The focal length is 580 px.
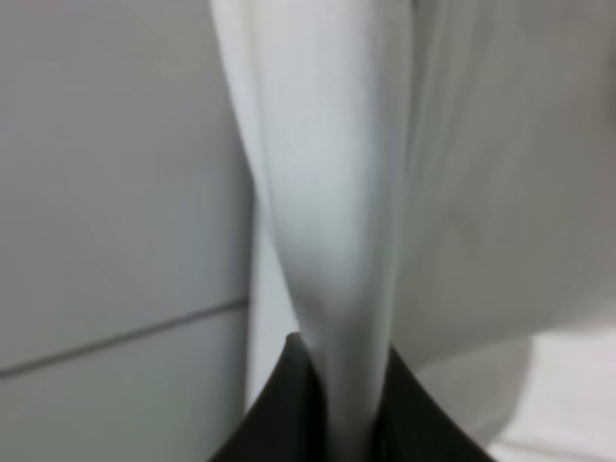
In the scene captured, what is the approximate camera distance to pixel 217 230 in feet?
1.264

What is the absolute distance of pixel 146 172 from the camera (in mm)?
326
